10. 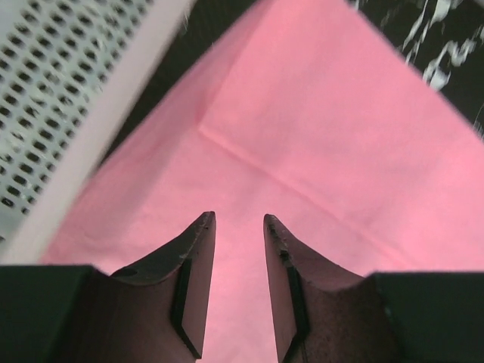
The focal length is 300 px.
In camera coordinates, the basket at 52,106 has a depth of 21.0 cm.
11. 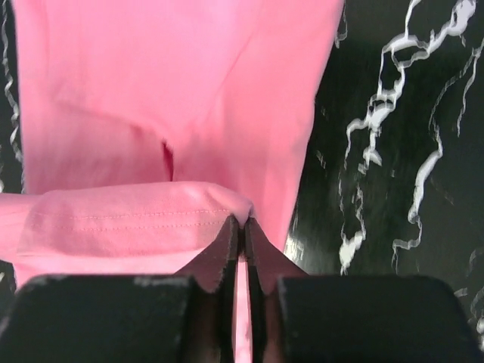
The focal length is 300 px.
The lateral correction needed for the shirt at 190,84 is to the left.
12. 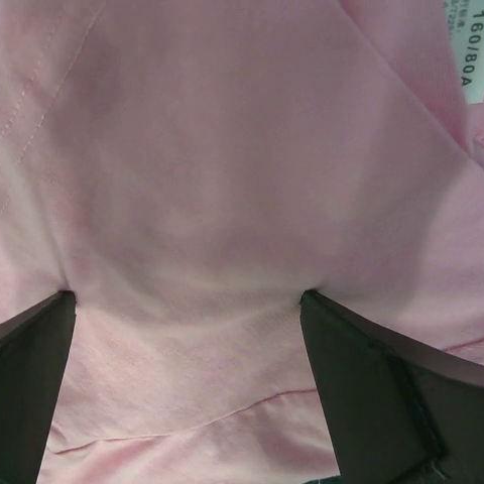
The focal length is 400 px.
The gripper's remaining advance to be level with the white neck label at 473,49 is 1.6 cm.
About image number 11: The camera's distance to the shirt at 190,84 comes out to 20.1 cm.
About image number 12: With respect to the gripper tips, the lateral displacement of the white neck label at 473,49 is 7.1 cm to the right.
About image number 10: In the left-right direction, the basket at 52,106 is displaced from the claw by 13.6 cm to the left.
